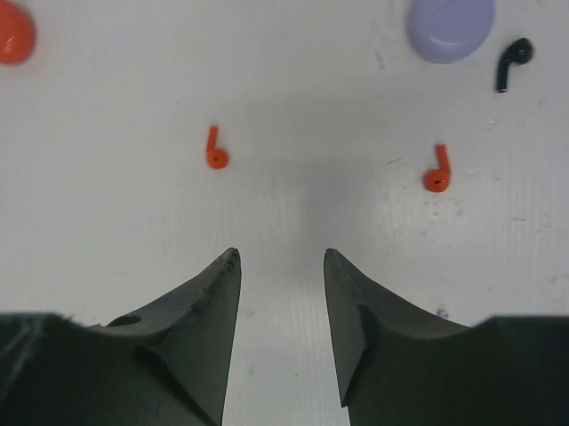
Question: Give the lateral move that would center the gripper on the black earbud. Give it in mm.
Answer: 149 right

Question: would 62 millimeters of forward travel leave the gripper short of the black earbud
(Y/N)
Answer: Y.

